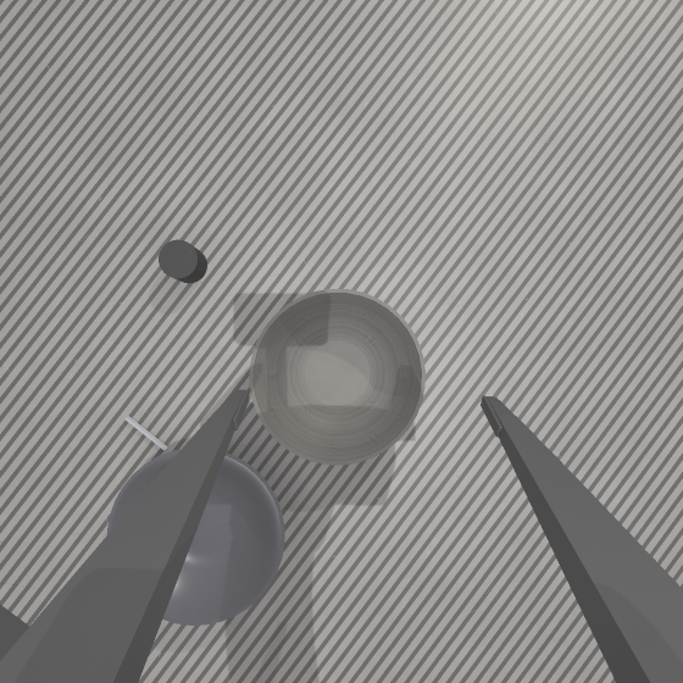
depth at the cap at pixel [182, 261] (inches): 12.3
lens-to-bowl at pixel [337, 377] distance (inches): 13.1
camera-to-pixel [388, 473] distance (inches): 13.3
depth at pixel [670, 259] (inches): 13.5
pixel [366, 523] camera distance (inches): 13.2
